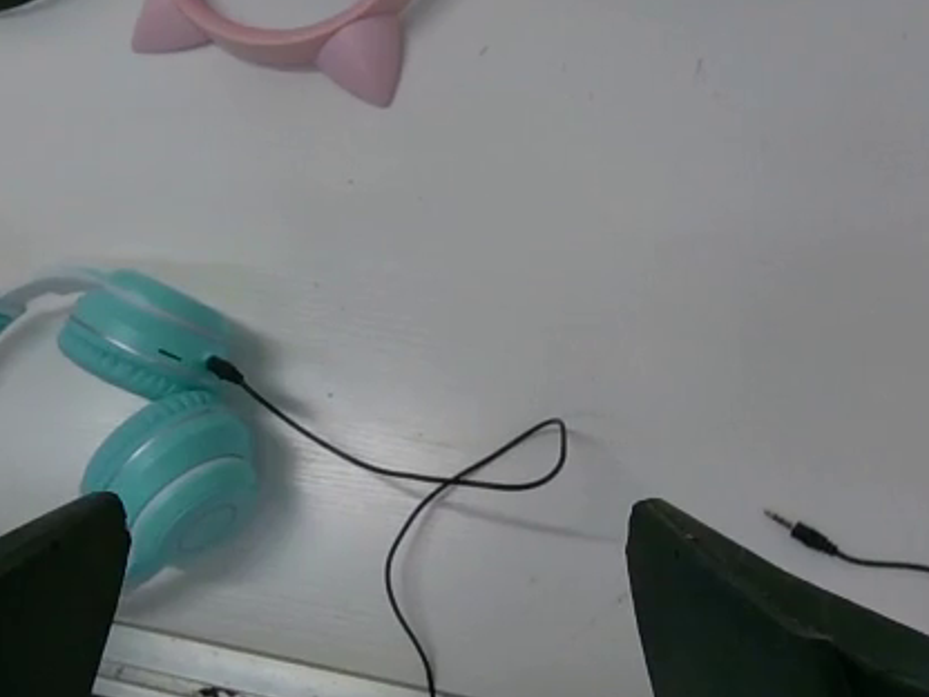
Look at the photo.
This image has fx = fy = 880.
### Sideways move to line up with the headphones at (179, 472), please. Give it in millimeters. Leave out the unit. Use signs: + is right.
-96

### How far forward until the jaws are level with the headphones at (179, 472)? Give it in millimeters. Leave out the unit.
147

